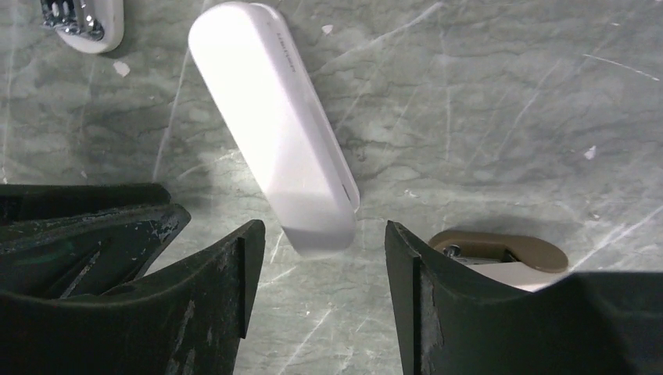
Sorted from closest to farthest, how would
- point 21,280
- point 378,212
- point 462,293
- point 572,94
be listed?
point 462,293, point 21,280, point 572,94, point 378,212

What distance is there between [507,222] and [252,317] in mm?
171

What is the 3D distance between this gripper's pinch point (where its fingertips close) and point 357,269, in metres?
0.064

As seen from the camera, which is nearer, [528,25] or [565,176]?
[528,25]

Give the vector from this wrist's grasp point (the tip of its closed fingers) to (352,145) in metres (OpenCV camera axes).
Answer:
(0.013, -0.038, 0.017)

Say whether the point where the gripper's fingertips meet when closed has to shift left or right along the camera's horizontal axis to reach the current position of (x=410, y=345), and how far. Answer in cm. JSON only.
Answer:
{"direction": "right", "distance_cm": 2.7}

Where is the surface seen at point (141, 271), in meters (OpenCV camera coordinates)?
(-0.092, 0.040, 0.157)

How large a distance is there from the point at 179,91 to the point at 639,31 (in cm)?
19.9

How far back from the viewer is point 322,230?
0.140 metres

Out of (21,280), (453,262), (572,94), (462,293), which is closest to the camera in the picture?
(462,293)

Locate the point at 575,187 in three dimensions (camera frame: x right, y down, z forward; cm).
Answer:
(11.9, 0.1, 16.8)

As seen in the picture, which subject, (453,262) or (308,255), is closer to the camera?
(453,262)

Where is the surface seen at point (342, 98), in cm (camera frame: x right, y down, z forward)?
(0.2, -4.0, 15.6)

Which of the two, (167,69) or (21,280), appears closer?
(21,280)

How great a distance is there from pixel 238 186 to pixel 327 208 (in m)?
0.068

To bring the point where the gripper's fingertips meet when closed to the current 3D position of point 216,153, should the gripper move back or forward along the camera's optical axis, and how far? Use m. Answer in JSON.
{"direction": "forward", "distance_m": 0.025}

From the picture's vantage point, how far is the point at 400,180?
173 mm

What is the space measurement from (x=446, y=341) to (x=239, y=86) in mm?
100

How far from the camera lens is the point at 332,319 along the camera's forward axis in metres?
0.224

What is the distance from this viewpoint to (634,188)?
166 millimetres

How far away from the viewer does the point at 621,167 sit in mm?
161

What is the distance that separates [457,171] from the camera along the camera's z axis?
16.9cm

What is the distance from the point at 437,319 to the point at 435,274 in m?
0.014

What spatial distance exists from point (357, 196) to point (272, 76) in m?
0.076

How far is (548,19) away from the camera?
13.5cm

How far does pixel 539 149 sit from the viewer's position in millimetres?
160

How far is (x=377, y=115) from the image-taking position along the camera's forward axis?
158mm
